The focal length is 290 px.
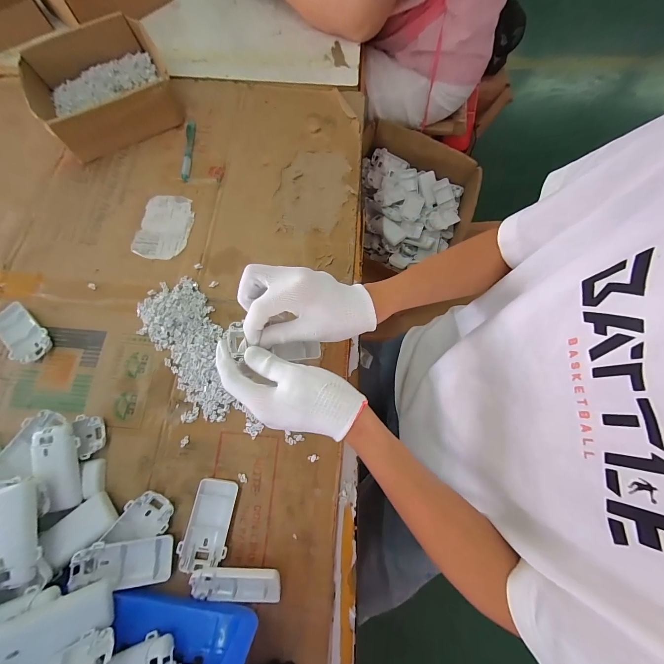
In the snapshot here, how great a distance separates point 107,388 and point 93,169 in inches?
14.76

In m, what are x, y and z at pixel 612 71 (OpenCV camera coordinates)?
(1.301, -1.210, 1.351)

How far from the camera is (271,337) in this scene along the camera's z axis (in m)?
0.29

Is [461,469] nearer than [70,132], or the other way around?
[461,469]

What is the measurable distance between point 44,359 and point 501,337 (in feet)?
1.92

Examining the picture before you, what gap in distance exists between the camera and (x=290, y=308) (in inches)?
10.86

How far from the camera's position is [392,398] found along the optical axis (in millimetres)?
526

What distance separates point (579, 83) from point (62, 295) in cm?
210.4

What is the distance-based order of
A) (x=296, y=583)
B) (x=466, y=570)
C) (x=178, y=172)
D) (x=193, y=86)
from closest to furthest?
(x=466, y=570)
(x=296, y=583)
(x=178, y=172)
(x=193, y=86)

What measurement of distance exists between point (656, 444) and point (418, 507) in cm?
17.4

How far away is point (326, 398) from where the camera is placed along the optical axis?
0.25 meters

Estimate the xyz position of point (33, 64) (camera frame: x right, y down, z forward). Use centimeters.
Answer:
(-50.9, -45.5, 49.6)

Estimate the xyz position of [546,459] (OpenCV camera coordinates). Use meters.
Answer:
(0.181, 0.107, 0.245)

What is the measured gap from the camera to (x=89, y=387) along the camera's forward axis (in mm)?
388

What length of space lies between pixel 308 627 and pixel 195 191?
61.7cm

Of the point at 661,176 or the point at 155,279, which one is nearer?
the point at 661,176

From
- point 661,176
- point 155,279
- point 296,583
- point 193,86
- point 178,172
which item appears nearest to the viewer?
point 661,176

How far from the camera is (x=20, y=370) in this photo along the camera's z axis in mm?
396

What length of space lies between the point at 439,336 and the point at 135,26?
0.75m

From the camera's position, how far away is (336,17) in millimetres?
547

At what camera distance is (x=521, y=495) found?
0.879 ft

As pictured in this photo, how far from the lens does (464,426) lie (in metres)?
0.36

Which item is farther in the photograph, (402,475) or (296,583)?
(296,583)
